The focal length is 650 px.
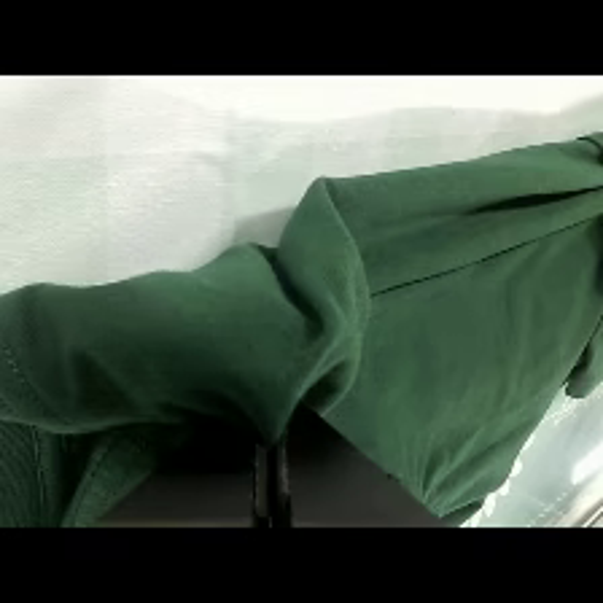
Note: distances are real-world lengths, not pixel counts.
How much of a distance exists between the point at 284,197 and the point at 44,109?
0.089 m

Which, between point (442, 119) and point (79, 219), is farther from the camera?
point (442, 119)

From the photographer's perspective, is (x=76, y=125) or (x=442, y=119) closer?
(x=76, y=125)

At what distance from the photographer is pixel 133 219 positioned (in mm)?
188

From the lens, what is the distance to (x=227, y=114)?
199 mm

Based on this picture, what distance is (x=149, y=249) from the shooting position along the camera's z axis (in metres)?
0.195

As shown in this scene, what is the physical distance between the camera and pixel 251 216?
21.8 centimetres

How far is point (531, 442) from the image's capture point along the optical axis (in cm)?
46.0

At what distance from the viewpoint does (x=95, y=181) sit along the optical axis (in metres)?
0.177

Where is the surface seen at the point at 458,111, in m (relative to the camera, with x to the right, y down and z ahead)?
(0.076, -0.086, 0.278)

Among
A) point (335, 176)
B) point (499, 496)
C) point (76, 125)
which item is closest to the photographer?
point (76, 125)

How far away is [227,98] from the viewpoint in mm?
197

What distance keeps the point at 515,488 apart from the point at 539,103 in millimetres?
277

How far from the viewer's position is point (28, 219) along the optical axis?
6.60 inches

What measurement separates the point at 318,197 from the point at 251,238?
2.8 centimetres

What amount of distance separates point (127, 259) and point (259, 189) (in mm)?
53

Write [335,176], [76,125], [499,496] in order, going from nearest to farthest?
1. [76,125]
2. [335,176]
3. [499,496]

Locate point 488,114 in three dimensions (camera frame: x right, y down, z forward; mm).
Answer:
(94, -90, 294)

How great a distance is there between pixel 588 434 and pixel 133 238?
0.479 metres

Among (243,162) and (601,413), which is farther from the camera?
(601,413)

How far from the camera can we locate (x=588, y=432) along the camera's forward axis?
540 millimetres

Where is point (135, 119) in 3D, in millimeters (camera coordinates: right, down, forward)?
(-40, -53, 179)

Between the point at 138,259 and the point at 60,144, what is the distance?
0.135 feet
